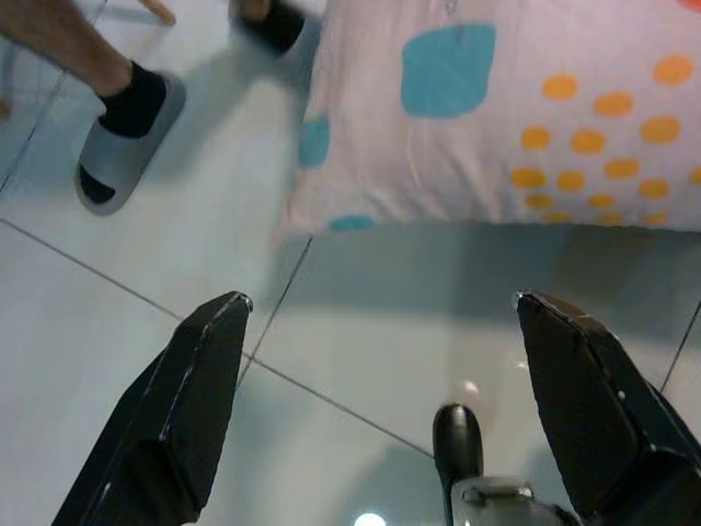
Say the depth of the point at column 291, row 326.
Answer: 79.8 centimeters.
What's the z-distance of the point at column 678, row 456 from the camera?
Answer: 6.6 centimeters.
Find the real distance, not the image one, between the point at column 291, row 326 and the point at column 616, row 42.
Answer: 66.0 centimeters.
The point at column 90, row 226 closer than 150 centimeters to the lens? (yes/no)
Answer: Yes.
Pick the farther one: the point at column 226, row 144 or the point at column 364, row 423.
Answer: The point at column 226, row 144.
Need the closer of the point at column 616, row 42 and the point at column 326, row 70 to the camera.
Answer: The point at column 616, row 42.
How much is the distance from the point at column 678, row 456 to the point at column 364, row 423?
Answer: 71.7 centimeters.
